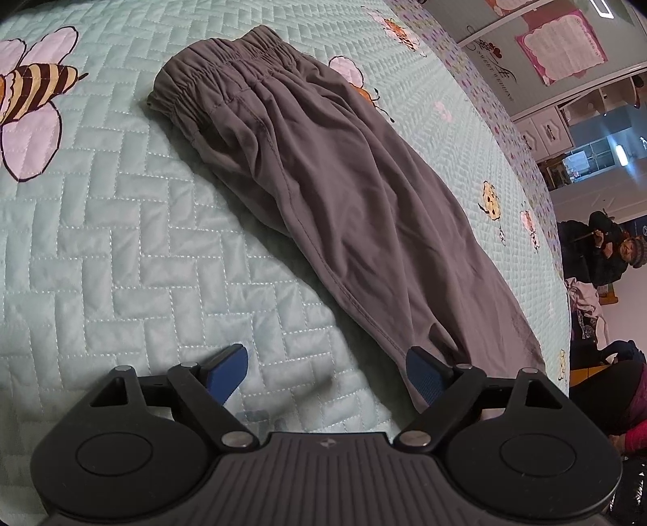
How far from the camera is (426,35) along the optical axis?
649 millimetres

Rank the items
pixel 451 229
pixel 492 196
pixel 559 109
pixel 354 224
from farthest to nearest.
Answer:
pixel 559 109 → pixel 492 196 → pixel 451 229 → pixel 354 224

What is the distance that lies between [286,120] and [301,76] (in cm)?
7.4

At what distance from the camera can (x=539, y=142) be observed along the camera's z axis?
5.786ft

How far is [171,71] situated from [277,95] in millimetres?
67

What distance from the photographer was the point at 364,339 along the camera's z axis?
207 millimetres

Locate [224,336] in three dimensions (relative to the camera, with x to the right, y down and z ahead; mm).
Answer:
(-52, 29, 147)

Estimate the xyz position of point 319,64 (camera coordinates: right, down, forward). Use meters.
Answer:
(-0.007, -0.184, 0.214)

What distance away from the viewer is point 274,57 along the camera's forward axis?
0.181 metres

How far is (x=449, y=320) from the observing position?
22.1 centimetres

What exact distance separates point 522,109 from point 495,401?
2481mm

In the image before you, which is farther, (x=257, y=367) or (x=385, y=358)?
(x=385, y=358)

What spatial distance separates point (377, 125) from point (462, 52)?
1.230 meters

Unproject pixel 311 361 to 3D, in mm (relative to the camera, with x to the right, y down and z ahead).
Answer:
(-9, 49, 176)

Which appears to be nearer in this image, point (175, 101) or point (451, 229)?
point (175, 101)

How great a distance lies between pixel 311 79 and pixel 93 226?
0.194m

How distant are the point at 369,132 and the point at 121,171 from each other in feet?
0.589

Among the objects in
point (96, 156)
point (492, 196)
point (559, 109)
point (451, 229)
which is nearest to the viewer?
point (96, 156)

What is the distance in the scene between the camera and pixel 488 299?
1.041ft

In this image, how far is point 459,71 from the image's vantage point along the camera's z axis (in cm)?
72.9

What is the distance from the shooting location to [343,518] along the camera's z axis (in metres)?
0.039

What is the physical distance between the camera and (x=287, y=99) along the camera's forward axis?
15.9 cm
